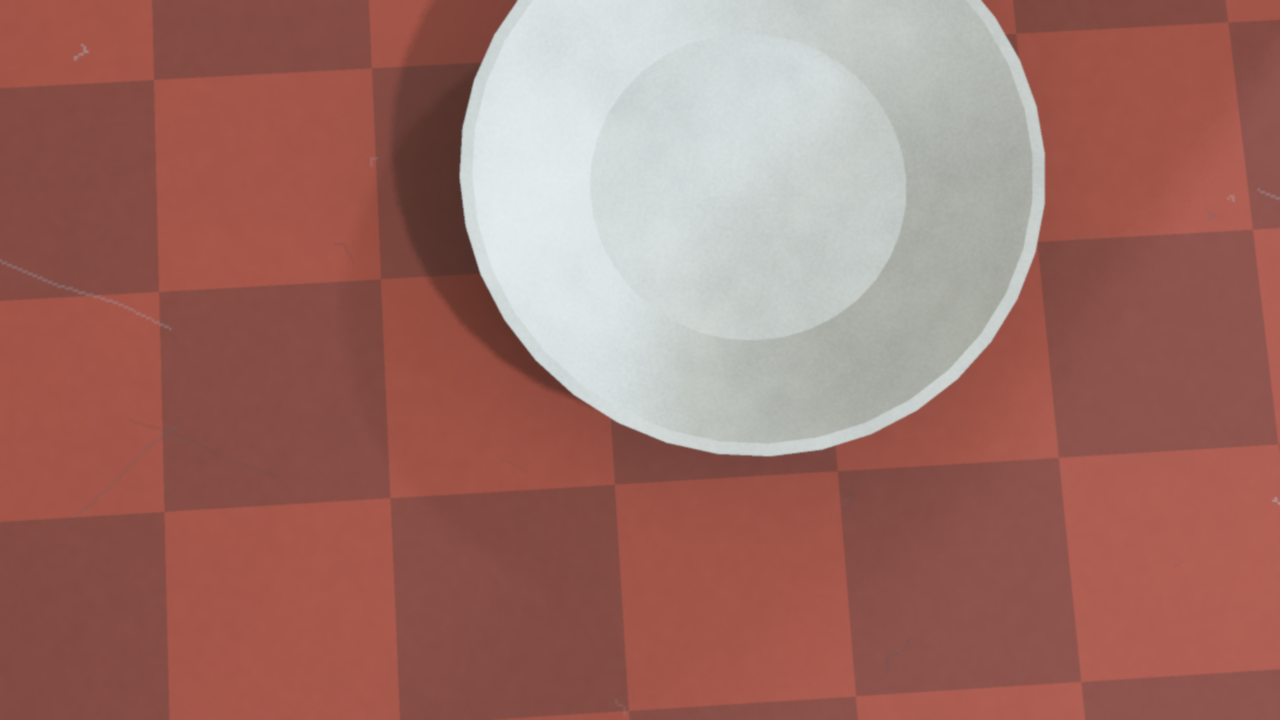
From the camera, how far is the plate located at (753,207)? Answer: 55.8 cm
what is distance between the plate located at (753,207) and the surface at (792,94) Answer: 3.1 cm
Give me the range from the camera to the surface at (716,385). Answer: 54.1 cm
